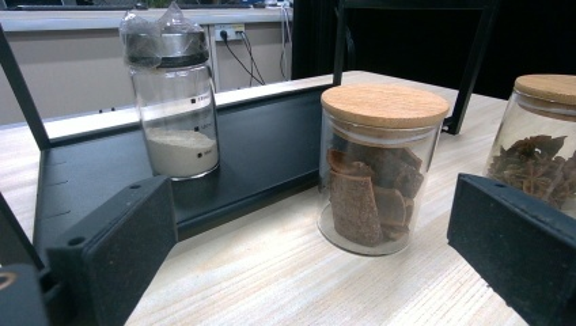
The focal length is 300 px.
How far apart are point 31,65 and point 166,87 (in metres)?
1.449

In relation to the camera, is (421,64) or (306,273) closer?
(306,273)

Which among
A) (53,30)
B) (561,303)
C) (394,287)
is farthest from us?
(53,30)

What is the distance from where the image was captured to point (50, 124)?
0.375 meters

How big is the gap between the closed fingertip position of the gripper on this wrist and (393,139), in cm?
5.2

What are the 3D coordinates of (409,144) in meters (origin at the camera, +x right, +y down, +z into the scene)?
(0.058, -0.009, 0.141)

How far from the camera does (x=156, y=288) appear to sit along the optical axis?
15.6cm

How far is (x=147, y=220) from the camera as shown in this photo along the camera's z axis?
0.221 ft

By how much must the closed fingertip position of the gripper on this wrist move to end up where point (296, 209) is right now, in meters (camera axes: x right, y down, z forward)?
(-0.003, 0.027, 0.103)

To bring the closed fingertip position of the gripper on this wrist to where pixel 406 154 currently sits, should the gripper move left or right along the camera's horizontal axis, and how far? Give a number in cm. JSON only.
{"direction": "right", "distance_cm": 4.9}

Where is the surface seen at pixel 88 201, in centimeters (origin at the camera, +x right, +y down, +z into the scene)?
(-13.9, 2.7, 20.4)

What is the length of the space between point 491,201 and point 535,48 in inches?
30.58

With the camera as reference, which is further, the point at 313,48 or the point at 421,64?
the point at 313,48

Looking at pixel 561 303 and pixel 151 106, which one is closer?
pixel 561 303

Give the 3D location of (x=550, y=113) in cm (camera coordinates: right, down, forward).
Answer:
(16.8, -3.2, 18.7)

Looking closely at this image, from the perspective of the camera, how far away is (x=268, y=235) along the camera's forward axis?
0.632ft

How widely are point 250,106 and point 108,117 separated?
194mm

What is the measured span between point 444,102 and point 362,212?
73 mm

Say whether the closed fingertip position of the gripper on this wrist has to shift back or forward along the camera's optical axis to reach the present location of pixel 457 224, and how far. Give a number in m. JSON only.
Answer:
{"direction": "back", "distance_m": 0.032}

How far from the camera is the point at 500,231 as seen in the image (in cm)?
6.5

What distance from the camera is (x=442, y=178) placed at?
0.255 meters

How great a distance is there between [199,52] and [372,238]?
0.543ft

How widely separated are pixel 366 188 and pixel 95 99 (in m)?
1.595

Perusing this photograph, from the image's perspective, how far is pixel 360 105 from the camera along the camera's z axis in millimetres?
150

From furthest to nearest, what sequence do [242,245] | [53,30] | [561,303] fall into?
1. [53,30]
2. [242,245]
3. [561,303]

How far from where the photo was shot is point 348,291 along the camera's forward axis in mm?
155

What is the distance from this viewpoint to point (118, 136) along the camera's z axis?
12.02 inches
